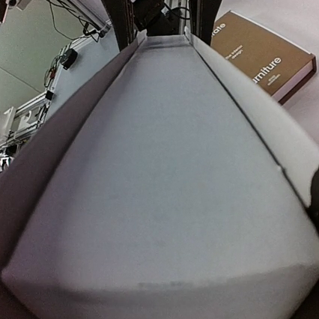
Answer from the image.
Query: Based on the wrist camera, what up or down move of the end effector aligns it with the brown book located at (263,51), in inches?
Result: up 2.9
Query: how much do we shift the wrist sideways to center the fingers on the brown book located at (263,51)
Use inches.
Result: right 4.7
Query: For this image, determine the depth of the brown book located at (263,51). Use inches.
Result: 15.3
